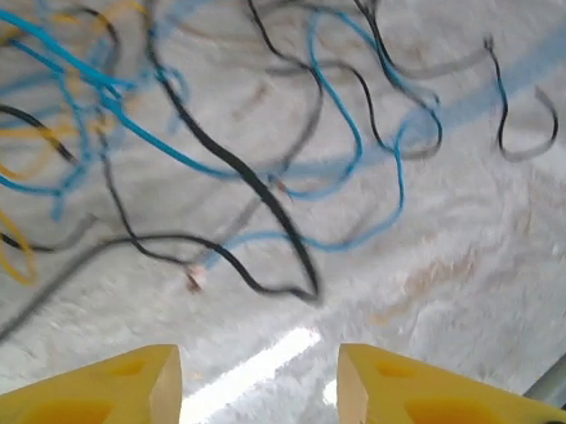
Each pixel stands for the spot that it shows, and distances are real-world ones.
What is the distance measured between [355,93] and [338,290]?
0.307 ft

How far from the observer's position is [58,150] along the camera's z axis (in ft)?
0.577

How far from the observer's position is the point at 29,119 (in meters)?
0.171

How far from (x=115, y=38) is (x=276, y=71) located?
2.79 inches

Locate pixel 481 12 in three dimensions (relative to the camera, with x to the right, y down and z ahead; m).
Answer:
(0.115, -0.116, 0.294)

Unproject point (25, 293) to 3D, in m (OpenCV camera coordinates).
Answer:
(-0.087, 0.028, 0.167)

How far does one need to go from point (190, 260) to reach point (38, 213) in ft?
0.191

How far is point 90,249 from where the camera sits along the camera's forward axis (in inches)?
7.04

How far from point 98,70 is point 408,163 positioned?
0.153 m

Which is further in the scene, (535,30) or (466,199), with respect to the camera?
(535,30)

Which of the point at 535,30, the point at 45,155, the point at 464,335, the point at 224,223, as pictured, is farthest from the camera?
the point at 535,30

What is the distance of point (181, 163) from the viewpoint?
0.649 feet

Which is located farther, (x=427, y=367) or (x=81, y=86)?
(x=81, y=86)

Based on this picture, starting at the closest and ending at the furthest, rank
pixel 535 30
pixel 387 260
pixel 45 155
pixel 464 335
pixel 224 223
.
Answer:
pixel 45 155, pixel 224 223, pixel 387 260, pixel 464 335, pixel 535 30

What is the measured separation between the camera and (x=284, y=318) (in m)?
0.215

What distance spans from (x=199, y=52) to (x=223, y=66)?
0.039 feet

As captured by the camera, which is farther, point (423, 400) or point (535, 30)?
point (535, 30)

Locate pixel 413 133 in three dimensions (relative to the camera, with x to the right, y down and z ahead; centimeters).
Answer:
(6.6, -4.0, 25.9)

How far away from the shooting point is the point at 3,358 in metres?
0.163

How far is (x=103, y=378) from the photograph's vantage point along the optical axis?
0.249ft

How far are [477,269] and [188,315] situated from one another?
15.8 centimetres

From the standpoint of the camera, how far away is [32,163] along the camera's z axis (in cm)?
17.1

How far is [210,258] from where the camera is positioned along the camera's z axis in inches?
7.91
